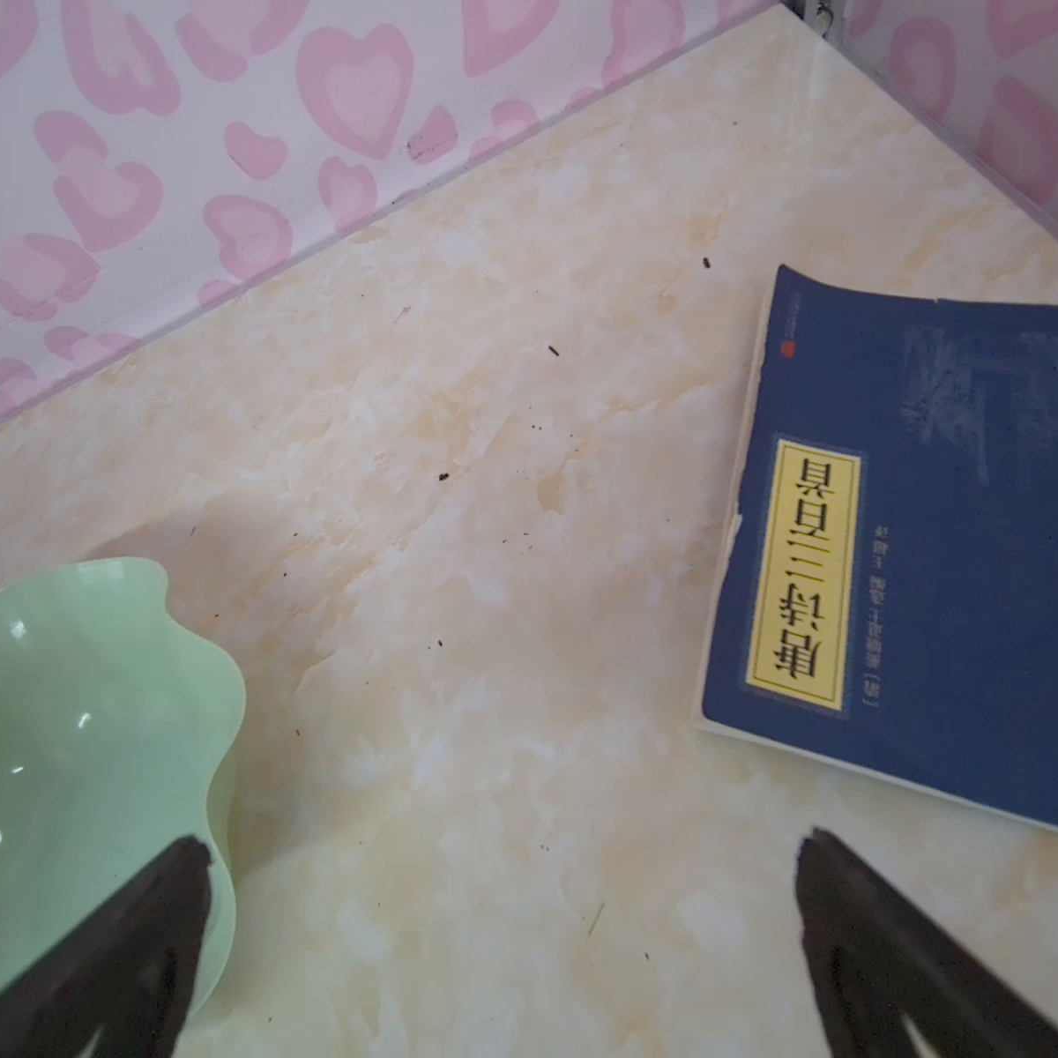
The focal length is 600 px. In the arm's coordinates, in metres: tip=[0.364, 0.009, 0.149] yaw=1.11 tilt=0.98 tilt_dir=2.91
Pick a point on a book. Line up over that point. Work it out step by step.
Book: pixel (928, 644)
Where the gripper would land: (617, 861)
Gap right in the picture: about 0.110 m
Gap up in the picture: about 0.059 m
Picture right, in the arm's axes = (cos(yaw), sin(yaw)) = (cos(1.11), sin(1.11)) = (0.445, 0.896)
Picture up, in the arm's axes = (-sin(yaw), cos(yaw)) = (-0.896, 0.445)
Move = gap right * picture right + gap up * picture up = 0.110 * (0.445, 0.896) + 0.059 * (-0.896, 0.445) = (-0.004, 0.125) m
Goal = tip + move = (0.364, 0.009) + (-0.004, 0.125) = (0.360, 0.134) m
Distance to move = sqrt((-0.004)^2 + 0.125^2) = 0.125 m
Already lined up (within 0.02 m)? 0.125 >= 0.02, so no
